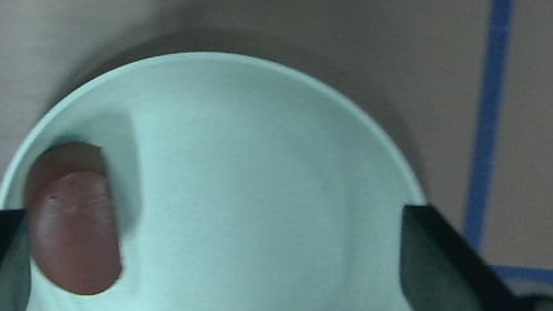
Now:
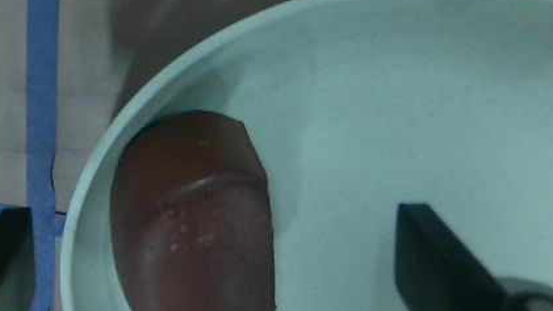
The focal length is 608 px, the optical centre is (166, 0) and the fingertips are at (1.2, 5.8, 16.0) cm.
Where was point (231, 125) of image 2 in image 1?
[92, 148]
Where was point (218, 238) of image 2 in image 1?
[78, 209]
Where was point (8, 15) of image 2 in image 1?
out of view
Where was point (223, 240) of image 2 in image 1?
[82, 210]
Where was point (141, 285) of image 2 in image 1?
[36, 241]
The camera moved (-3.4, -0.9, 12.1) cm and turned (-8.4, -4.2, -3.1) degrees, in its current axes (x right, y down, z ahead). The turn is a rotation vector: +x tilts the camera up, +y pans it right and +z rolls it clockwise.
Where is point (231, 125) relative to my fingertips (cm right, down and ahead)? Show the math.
In image 1: (92, 148)
Lens distortion: small
Corrected for the turn = (92, 148) rotated by (8.4, 4.2, 3.1) degrees = (133, 53)
Parallax in x = 133 - 231 = -98 px
Pixels from centre = 133 - 166 = -33 px
Depth = (focal length × move right - pixels from centre × move ahead) / parallax = (608 × (-3.4) - (-33) × 12.1) / (-98) = (-2067.2 - (-399.3)) / (-98) = -1667.9 / (-98) = 17.0 cm
Right of the camera = (x - centre x) × depth / focal length = (231 - 166) × 17.0 / 608 = 1.8 cm
Down from the camera = (y - centre y) × depth / focal length = (125 - 0) × 17.0 / 608 = 3.5 cm
From the fingertips = (right, down, depth) - fingertips = (1.8, 3.5, 17.0) - (1.2, 5.8, 16.0) = (0.6, -2.3, 1.0) cm
Between the fingers? no
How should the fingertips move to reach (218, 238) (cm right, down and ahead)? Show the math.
In image 1: (78, 209)
Lens distortion: small
Corrected for the turn = (78, 209) rotated by (8.4, 4.2, 3.1) degrees = (117, 109)
Parallax in y = 109 - 238 = -129 px
Pixels from centre = 109 - 0 = 109 px
Depth = (focal length × move down - pixels from centre × move ahead) / parallax = (608 × (-0.9) - 109 × 12.1) / (-129) = (-547.2 - 1318.9) / (-129) = -1866.1 / (-129) = 14.5 cm
Right of the camera = (x - centre x) × depth / focal length = (218 - 166) × 14.5 / 608 = 1.2 cm
Down from the camera = (y - centre y) × depth / focal length = (238 - 0) × 14.5 / 608 = 5.7 cm
From the fingertips = (right, down, depth) - fingertips = (1.2, 5.7, 14.5) - (1.2, 5.8, 16.0) = (0.0, -0.1, -1.5) cm
Between the fingers? yes
